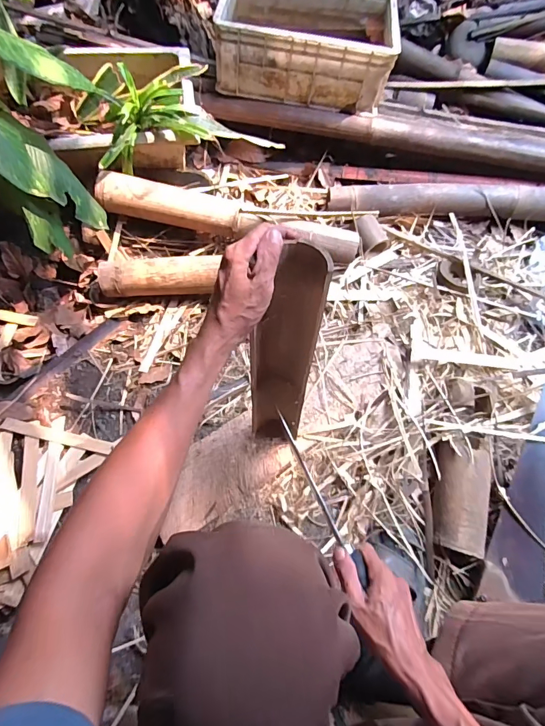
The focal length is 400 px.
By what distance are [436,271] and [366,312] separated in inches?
7.88

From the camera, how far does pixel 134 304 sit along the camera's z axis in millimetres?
862

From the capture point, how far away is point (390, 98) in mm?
1095

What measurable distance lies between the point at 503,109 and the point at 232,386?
103.8cm

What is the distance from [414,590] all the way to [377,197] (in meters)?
0.81

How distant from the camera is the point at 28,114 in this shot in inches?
32.15

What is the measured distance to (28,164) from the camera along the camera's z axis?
64.5 centimetres

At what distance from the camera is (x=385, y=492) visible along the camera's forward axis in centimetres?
71.3

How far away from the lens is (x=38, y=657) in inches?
9.29

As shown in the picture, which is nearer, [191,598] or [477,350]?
[191,598]

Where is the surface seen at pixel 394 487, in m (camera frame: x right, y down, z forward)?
(0.210, 0.215, 0.705)

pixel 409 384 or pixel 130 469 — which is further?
pixel 409 384

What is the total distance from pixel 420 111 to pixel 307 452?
0.95 metres

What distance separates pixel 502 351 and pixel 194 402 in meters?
0.71

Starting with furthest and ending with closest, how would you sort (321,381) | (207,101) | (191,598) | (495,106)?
(495,106) > (207,101) > (321,381) > (191,598)

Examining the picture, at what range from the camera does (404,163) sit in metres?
1.06

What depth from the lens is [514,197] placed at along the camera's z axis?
0.94 metres

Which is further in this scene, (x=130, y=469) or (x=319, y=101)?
(x=319, y=101)

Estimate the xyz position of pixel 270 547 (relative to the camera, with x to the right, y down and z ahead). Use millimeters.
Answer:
(-1, 99, 219)

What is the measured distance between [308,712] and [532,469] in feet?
2.12

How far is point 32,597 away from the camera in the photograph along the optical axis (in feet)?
0.87

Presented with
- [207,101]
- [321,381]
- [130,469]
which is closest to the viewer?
[130,469]

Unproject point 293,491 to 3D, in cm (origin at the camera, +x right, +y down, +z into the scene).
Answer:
(3.7, 22.6, 71.2)
